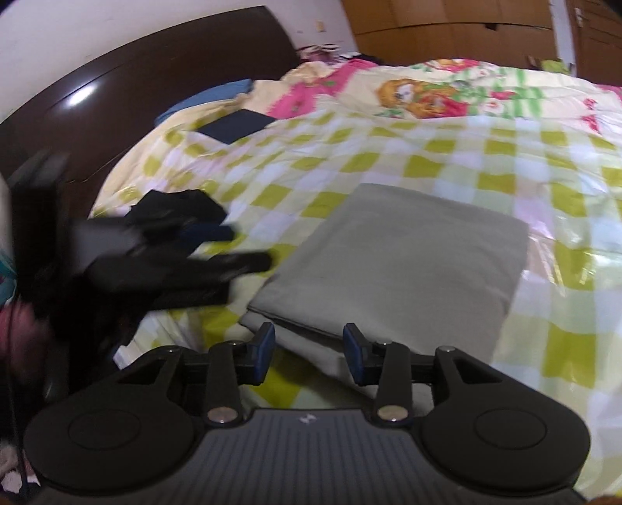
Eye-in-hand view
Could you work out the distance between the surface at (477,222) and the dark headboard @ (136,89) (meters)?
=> Just about 1.159 m.
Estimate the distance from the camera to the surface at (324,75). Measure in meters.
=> Roughly 1.182 m.
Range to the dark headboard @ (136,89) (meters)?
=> 0.816 m or so.
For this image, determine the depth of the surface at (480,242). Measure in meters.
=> 0.225 m from the camera.
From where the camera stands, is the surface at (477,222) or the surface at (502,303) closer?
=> The surface at (502,303) is the nearer one.
